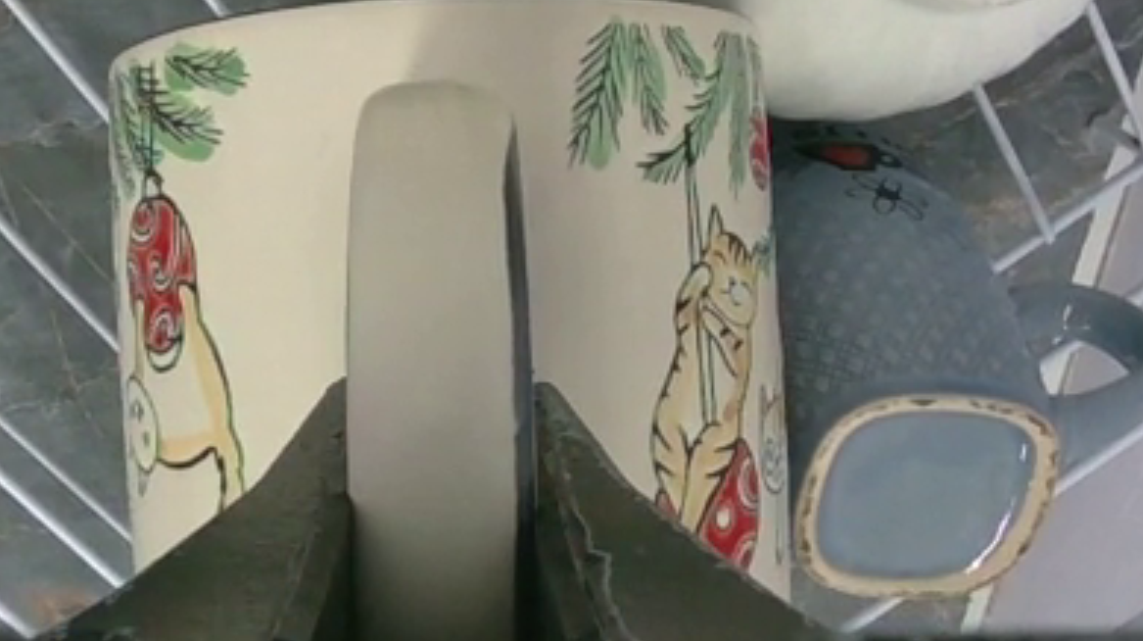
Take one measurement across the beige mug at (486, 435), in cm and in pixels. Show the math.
True size ≈ 9.1 cm
Opposite edges: (129, 458), (783, 416)
Size in pixels = √((783 - 129)² + (458 - 416)²) = 655 px
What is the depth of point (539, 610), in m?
0.095
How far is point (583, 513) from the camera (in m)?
0.100
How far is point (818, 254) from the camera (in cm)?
23.1
